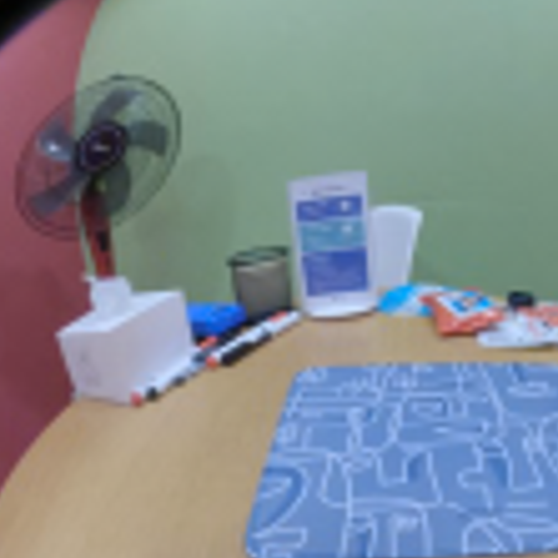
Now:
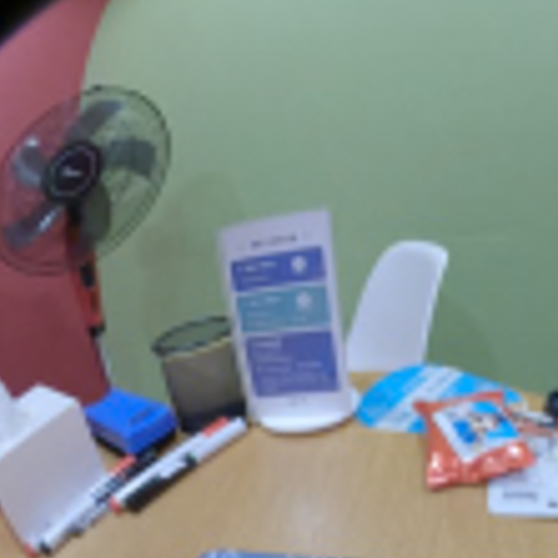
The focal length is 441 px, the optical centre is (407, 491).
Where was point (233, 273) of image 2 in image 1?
[298, 210]
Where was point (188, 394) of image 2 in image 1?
[253, 297]
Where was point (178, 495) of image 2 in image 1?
[261, 355]
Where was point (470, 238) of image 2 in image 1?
[433, 203]
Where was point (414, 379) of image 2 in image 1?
[413, 290]
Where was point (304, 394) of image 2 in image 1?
[343, 293]
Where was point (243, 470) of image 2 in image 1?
[307, 337]
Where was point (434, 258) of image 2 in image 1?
[411, 217]
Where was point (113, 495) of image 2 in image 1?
[210, 355]
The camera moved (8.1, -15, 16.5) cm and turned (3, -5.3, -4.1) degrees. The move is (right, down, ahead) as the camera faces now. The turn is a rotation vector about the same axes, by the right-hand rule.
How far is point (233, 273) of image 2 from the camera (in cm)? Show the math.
Same point in image 1: (298, 210)
Lens distortion: too large to triangulate
Depth ≈ 33.0 cm
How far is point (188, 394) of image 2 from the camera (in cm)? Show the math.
Same point in image 1: (253, 297)
Lens distortion: too large to triangulate
Depth ≈ 39.5 cm
